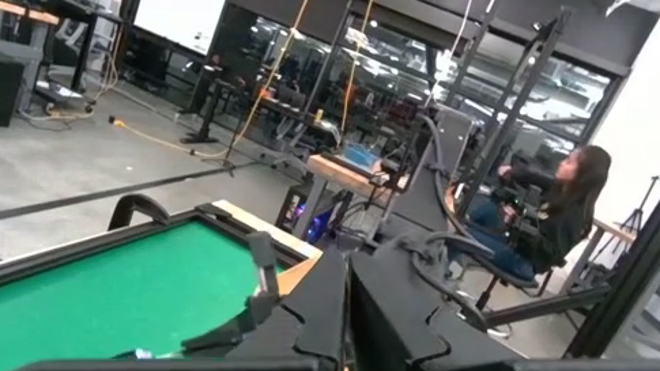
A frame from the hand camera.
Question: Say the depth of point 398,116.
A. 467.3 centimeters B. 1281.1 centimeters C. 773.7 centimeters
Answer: A. 467.3 centimeters

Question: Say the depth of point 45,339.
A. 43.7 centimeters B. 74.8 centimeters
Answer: A. 43.7 centimeters

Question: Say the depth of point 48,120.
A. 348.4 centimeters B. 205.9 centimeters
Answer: A. 348.4 centimeters

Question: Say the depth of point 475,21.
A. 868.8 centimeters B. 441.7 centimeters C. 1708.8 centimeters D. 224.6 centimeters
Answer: B. 441.7 centimeters

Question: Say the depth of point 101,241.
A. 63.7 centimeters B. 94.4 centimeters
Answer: A. 63.7 centimeters

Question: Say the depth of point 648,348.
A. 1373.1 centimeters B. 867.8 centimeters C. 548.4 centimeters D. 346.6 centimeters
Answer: D. 346.6 centimeters

